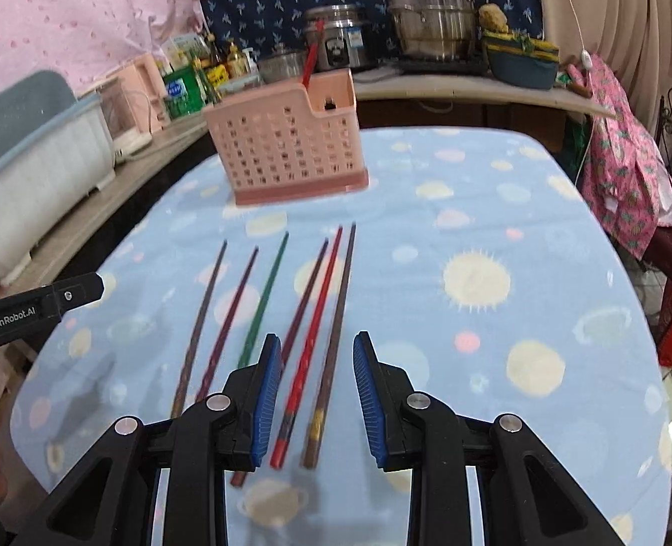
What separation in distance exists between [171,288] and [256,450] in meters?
0.30

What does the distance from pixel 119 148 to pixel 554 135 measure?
46.16 inches

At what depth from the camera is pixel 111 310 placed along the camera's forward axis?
0.30 meters

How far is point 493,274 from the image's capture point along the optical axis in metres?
0.25

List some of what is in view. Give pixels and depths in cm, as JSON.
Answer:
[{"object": "red chopstick", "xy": [311, 336], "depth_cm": 23.8}, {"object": "holder", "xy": [287, 151], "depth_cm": 35.0}]

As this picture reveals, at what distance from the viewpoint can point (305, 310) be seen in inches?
10.19

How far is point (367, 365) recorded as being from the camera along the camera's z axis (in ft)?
0.32

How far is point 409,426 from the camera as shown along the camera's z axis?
0.238 feet

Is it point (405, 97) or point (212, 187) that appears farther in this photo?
point (405, 97)

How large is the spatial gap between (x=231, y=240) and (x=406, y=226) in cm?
19.9

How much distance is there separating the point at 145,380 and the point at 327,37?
104.7 cm

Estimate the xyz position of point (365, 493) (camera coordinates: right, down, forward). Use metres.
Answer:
(0.019, 0.130, 0.149)

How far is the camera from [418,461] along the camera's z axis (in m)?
0.06

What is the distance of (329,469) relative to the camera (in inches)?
6.43

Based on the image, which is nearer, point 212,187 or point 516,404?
point 516,404

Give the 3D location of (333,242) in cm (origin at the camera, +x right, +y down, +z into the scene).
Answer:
(-0.2, -3.0, 31.4)

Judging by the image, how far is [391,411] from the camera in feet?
0.25

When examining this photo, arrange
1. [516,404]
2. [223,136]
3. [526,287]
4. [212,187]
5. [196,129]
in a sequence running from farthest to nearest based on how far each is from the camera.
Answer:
[196,129]
[212,187]
[223,136]
[526,287]
[516,404]
